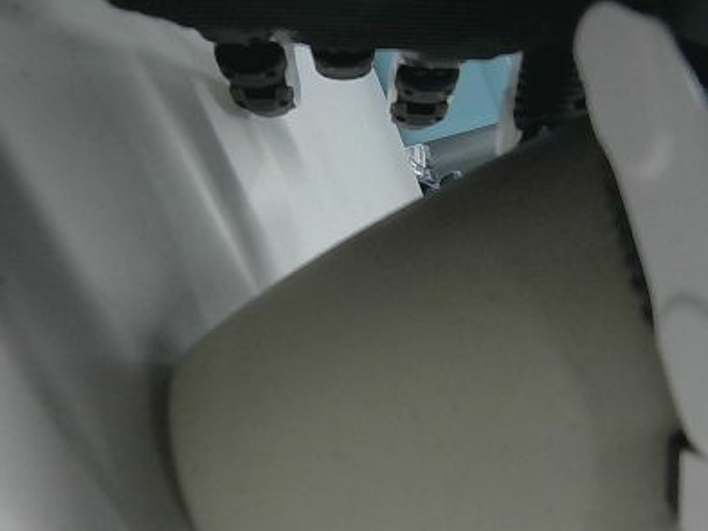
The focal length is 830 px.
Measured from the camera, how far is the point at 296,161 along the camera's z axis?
29.7 centimetres

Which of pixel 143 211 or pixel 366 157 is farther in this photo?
pixel 366 157

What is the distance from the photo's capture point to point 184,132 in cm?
20.4

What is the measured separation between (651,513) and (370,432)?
0.038 metres

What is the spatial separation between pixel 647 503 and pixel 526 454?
1.6 cm

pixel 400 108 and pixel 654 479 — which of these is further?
pixel 400 108

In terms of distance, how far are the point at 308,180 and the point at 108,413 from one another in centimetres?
18.0

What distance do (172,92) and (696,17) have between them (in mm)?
152

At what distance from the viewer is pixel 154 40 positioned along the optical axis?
203mm

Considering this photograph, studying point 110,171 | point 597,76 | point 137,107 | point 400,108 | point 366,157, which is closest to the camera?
point 597,76

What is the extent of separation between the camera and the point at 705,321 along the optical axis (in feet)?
0.272

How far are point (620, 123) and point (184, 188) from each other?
12.8 centimetres

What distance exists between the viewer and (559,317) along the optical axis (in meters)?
0.105

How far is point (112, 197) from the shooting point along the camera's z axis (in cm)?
15.9

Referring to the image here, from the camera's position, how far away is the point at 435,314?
111 millimetres

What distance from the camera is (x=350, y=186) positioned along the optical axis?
37.3 centimetres

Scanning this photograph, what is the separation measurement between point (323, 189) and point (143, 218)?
158 millimetres

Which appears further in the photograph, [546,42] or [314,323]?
[314,323]

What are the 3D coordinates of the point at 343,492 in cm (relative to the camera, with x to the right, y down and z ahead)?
(-0.2, 3.2, 11.9)

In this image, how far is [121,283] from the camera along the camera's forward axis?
15.3cm

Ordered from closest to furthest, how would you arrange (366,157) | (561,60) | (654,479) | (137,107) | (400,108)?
(654,479) < (561,60) < (137,107) < (400,108) < (366,157)

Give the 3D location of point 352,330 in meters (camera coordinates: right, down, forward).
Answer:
(0.000, 0.009, 0.117)

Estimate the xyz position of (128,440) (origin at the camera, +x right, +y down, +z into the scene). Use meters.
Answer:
(-0.038, 0.029, 0.140)
